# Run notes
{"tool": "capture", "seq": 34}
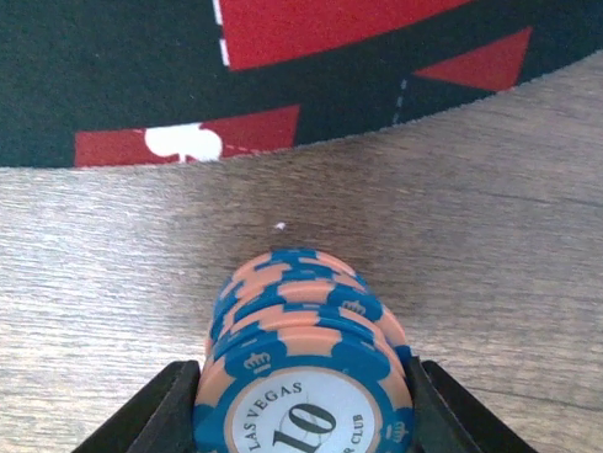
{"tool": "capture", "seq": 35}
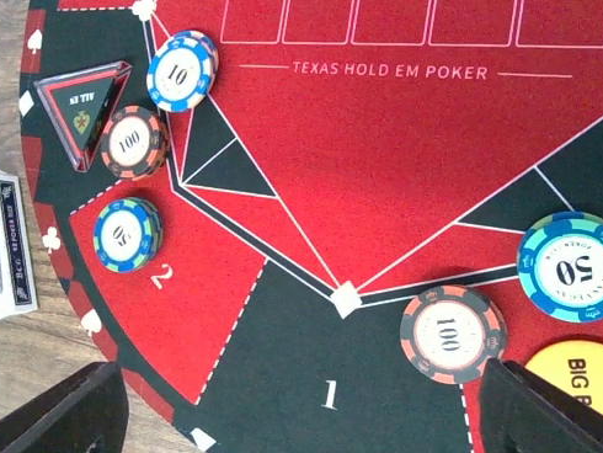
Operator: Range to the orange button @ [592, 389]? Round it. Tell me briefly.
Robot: It's 19 centimeters away.
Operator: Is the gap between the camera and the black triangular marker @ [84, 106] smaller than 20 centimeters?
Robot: no
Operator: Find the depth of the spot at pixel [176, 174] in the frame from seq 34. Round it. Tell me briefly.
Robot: About 10 centimeters from the camera.
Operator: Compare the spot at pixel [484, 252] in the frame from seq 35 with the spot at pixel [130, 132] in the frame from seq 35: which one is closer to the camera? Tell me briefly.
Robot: the spot at pixel [484, 252] in the frame from seq 35
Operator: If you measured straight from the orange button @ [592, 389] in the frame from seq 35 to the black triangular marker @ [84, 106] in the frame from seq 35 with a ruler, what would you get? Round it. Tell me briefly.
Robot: Around 29 centimeters, point to point.
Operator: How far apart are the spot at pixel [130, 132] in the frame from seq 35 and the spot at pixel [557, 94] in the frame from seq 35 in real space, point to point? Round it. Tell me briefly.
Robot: That's roughly 21 centimeters.
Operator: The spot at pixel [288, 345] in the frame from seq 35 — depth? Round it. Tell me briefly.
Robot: Depth: 24 centimeters.
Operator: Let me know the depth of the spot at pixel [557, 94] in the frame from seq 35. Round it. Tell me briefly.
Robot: 20 centimeters.
